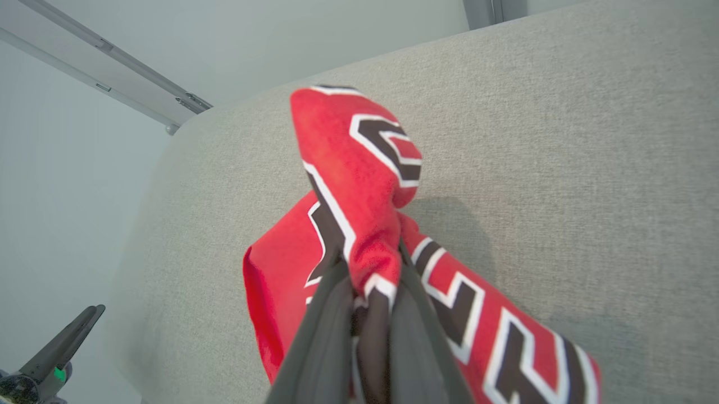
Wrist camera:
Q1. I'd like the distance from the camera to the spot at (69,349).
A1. Its depth is about 299 millimeters.

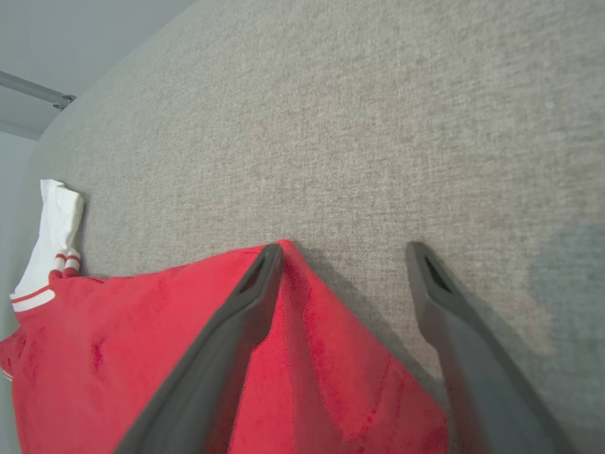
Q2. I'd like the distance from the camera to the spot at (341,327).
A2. Its depth is about 103 millimeters.

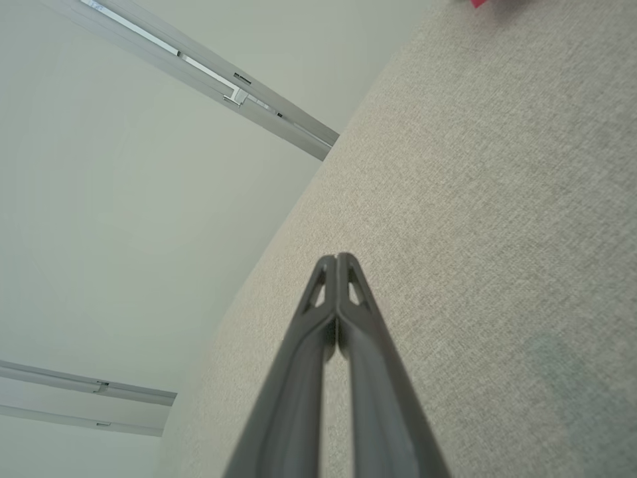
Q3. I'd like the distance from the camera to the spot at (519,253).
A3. Its depth is about 151 millimeters.

